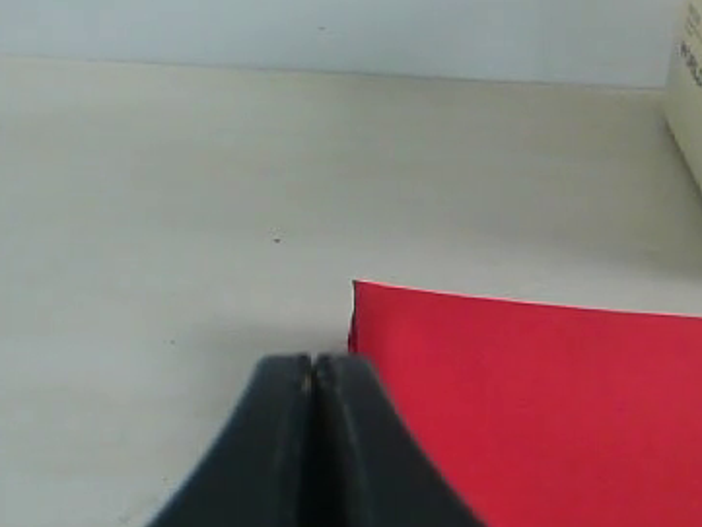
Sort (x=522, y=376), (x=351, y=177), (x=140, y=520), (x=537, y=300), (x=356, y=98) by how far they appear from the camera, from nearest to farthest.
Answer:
(x=140, y=520)
(x=522, y=376)
(x=537, y=300)
(x=351, y=177)
(x=356, y=98)

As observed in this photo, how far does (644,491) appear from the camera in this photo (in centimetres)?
35.7

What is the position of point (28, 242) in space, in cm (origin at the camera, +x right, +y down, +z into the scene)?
(-16.3, -1.1, 47.9)

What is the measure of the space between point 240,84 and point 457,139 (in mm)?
158

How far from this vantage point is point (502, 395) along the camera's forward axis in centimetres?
38.7

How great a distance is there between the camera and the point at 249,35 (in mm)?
649

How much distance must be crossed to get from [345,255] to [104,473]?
17.1cm

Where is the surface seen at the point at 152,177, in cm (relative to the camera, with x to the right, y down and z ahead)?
(-11.2, -4.8, 53.6)

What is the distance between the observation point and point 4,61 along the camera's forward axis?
65.4 cm

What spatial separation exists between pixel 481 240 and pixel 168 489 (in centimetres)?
21.8

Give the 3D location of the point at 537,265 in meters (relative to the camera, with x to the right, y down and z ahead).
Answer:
(0.093, 0.001, 0.487)

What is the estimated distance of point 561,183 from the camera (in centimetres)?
55.4

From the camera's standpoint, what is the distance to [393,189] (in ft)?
1.770

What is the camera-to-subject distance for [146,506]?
1.154 ft

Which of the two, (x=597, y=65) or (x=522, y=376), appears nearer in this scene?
(x=522, y=376)

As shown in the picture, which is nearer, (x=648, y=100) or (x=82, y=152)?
(x=82, y=152)

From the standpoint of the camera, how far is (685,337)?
0.424 meters

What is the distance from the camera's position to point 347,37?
649mm

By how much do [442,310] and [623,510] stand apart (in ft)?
0.371

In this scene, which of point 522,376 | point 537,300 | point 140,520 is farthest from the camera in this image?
point 537,300

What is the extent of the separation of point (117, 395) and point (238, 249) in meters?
0.114

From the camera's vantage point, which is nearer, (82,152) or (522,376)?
(522,376)

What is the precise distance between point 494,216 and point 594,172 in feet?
0.274
